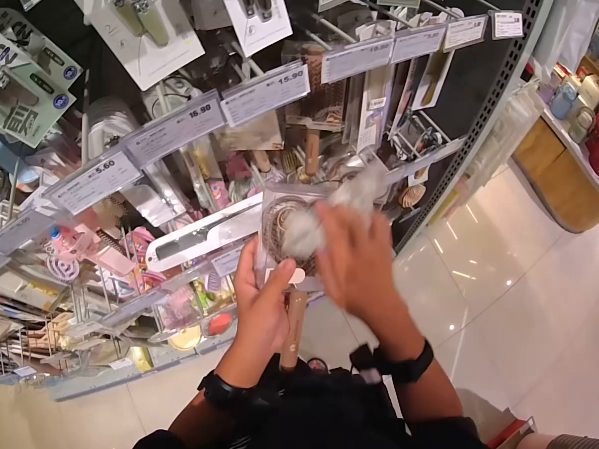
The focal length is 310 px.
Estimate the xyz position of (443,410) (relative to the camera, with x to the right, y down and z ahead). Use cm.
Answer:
(19.3, 23.7, 31.6)

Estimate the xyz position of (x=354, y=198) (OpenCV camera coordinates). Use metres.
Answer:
(0.061, -0.028, 0.336)

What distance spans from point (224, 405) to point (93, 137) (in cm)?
36.9

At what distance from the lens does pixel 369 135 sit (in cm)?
53.9

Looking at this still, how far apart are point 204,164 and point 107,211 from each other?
206 mm

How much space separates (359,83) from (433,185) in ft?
1.785

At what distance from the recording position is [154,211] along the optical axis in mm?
512

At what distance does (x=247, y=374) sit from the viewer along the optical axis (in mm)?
327

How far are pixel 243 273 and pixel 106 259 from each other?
0.887 feet

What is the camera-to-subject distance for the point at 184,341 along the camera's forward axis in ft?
3.979

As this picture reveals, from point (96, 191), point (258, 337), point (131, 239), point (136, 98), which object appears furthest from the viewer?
point (131, 239)

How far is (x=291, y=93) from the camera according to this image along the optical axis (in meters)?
0.290

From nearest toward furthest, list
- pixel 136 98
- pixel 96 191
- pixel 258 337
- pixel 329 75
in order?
pixel 96 191 < pixel 329 75 < pixel 258 337 < pixel 136 98

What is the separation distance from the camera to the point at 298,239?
0.322m

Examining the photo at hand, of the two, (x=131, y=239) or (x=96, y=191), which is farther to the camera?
(x=131, y=239)

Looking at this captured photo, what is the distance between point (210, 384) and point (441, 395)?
0.290 metres

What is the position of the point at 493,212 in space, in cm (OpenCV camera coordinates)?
(179.9, -11.0, 245.4)

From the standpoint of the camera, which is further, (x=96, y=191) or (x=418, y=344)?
(x=418, y=344)

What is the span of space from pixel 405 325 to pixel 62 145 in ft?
1.755

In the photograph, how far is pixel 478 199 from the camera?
2469mm

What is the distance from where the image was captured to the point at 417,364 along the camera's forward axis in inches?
12.94

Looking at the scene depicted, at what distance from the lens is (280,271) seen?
0.330 metres

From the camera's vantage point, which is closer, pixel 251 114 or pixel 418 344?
pixel 251 114
